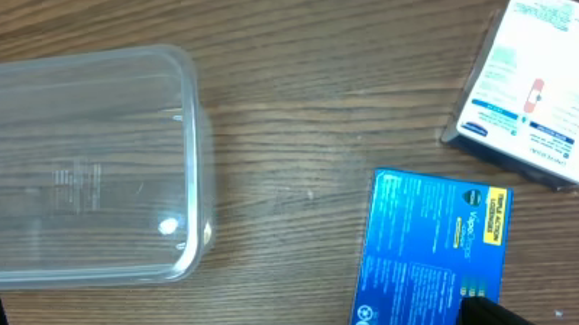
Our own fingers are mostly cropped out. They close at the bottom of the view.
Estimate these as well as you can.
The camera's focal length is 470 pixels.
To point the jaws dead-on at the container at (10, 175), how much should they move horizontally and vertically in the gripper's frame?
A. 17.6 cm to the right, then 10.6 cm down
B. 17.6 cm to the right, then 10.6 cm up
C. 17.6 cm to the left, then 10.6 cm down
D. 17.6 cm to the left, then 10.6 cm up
C
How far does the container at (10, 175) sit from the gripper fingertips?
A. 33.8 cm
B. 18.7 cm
A
